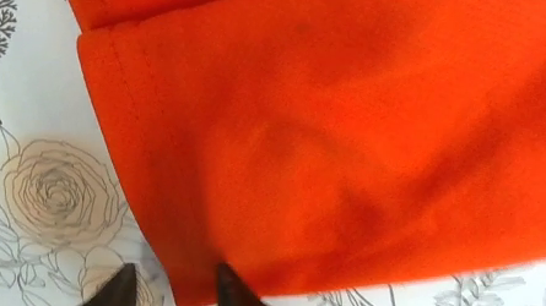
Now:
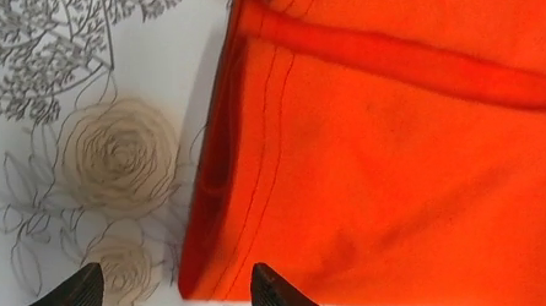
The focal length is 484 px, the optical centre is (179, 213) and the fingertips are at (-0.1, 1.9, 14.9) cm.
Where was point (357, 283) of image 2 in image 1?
[403, 252]
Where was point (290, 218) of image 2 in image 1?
[251, 204]
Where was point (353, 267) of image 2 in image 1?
[387, 234]
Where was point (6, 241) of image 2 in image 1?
[14, 293]
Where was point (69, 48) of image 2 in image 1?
out of view
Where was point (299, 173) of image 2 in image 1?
[231, 153]
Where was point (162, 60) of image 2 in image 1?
[36, 91]
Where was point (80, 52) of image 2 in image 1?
out of view
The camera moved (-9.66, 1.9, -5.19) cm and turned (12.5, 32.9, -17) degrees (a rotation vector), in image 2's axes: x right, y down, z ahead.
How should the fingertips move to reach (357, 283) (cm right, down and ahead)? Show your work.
Same point in image 1: (403, 252)
Lens distortion: small
Corrected for the turn = (403, 252) rotated by (-12.5, -32.9, 17) degrees = (80, 378)
Parallax in x = 80 - 357 = -277 px
Pixels from centre = 80 - 179 = -99 px
Depth = (focal length * move right - pixels from centre * move ahead) / parallax = (484 * (-9.66) - (-99) * (-5.19)) / (-277) = (-4675.44 - 513.81) / (-277) = -5189.25 / (-277) = 18.7 cm
Right of the camera = (x - centre x) * depth / focal length = (357 - 179) * 18.7 / 484 = 6.9 cm
Down from the camera = (y - centre y) * depth / focal length = (283 - 213) * 18.7 / 484 = 2.7 cm
From the fingertips = (right, down, depth) - fingertips = (6.9, 2.7, 18.7) - (-0.1, 1.9, 14.9) = (7.0, 0.8, 3.8) cm
Between the fingers? no
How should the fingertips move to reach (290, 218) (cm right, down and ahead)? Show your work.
Same point in image 1: (251, 204)
Lens distortion: small
Corrected for the turn = (251, 204) rotated by (-12.5, -32.9, 17) degrees = (-58, 295)
Parallax in x = -58 - 290 = -348 px
Pixels from centre = -58 - 179 = -237 px
Depth = (focal length * move right - pixels from centre * move ahead) / parallax = (484 * (-9.66) - (-237) * (-5.19)) / (-348) = (-4675.44 - 1230.03) / (-348) = -5905.47 / (-348) = 17.0 cm
Right of the camera = (x - centre x) * depth / focal length = (290 - 179) * 17.0 / 484 = 3.9 cm
Down from the camera = (y - centre y) * depth / focal length = (218 - 213) * 17.0 / 484 = 0.2 cm
From the fingertips = (right, down, depth) - fingertips = (3.9, 0.2, 17.0) - (-0.1, 1.9, 14.9) = (4.0, -1.7, 2.1) cm
Between the fingers? no
